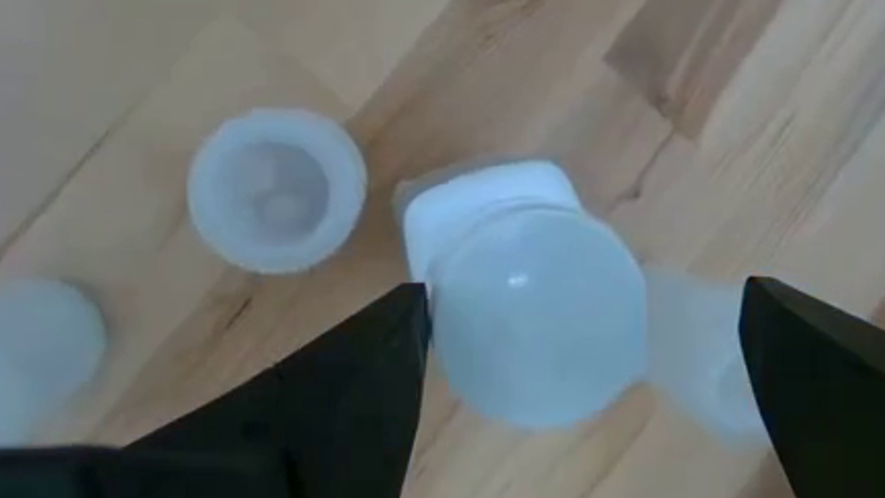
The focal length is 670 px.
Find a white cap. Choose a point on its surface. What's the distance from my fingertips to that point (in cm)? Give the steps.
Where the fingertips would meet: pixel (587, 311), depth: about 10.9 cm
White cap: pixel (279, 175), depth: about 12.4 cm
Ahead = object depth - fingertip depth = 12.4 - 10.9 = 1.5 cm
Right of the fingertips: about -5.6 cm
Down from the fingertips: about -2.3 cm
Straight-line distance = sqrt(ahead^2 + right^2 + down^2) = sqrt(1.5^2 + (-5.6)^2 + (-2.3)^2) = 6.2 cm
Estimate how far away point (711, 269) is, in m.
0.214
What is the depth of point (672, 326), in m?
0.165
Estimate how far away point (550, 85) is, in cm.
19.7
